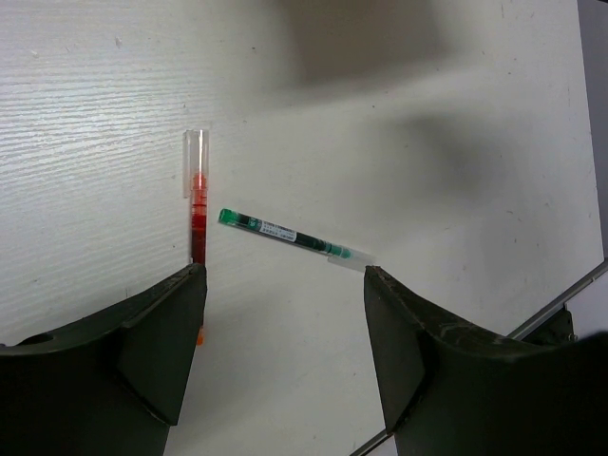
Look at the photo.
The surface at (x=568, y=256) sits 51.4 cm from the camera.
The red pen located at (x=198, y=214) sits 24.3 cm from the camera.
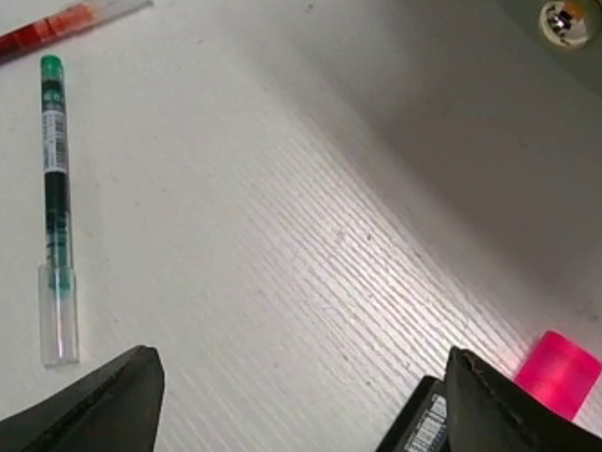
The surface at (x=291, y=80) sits 32.7 cm from the camera.
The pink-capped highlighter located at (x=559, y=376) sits 26.0 cm from the camera.
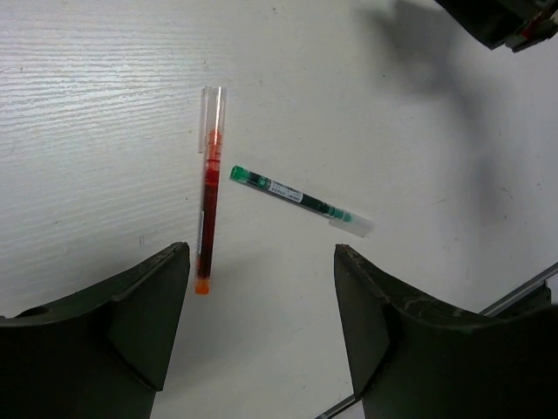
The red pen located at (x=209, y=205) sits 23.3 cm from the camera.
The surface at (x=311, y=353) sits 29.7 cm from the camera.
